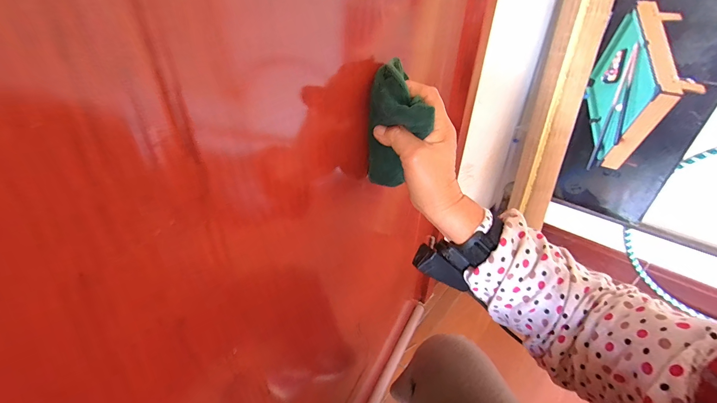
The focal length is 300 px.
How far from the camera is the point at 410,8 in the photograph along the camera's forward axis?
111.4 centimetres

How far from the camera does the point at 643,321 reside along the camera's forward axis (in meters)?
0.245

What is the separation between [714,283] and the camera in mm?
1047

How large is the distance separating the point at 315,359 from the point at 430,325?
1.425ft

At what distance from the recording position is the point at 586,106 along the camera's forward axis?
1.021m

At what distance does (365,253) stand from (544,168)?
2.265ft

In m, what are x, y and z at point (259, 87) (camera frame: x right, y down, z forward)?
(-0.655, -0.753, 2.001)

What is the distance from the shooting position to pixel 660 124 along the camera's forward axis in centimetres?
96.5

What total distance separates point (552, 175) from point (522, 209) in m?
0.160

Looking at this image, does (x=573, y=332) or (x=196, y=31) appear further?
(x=196, y=31)

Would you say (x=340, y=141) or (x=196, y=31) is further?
(x=196, y=31)

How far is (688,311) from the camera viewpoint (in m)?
1.147

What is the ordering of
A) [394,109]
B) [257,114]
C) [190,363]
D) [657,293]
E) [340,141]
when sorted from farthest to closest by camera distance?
[257,114]
[657,293]
[190,363]
[340,141]
[394,109]

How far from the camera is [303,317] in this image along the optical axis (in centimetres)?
88.7

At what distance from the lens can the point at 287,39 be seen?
6.105 ft

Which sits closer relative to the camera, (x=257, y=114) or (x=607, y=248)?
(x=607, y=248)

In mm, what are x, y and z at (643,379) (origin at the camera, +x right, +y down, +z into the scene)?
(208, 130, 221)

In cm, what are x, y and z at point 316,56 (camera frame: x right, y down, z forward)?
(-26.5, -90.7, 188.9)

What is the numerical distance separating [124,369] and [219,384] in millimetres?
202

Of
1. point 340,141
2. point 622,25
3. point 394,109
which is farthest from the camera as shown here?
point 622,25

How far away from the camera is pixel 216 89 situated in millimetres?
1952

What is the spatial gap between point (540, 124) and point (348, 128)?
95.3cm

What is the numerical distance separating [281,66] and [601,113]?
171.3 centimetres
